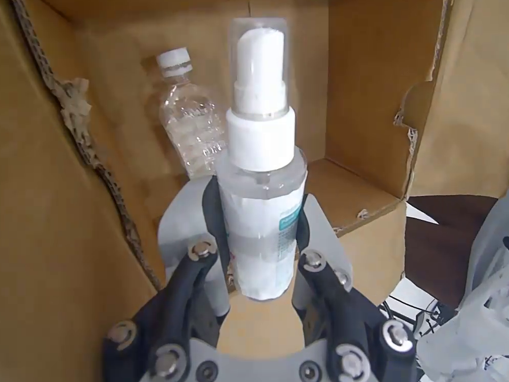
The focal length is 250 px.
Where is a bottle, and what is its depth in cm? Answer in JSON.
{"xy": [189, 118], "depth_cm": 25.9}
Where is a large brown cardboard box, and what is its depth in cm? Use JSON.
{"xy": [65, 172], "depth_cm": 10.4}
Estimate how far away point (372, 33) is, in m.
0.261
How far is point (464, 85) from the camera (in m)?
0.228
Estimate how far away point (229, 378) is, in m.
0.057
